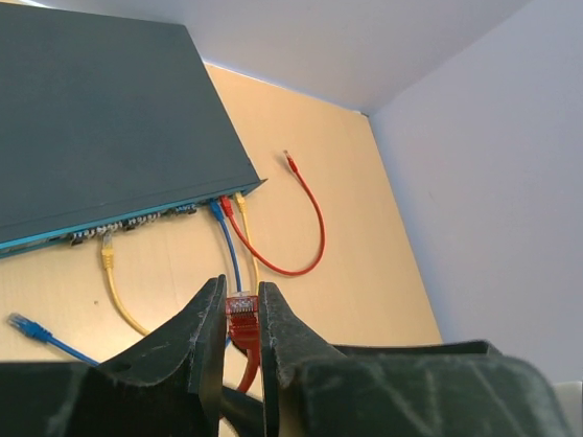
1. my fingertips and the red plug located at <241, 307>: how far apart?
8 millimetres
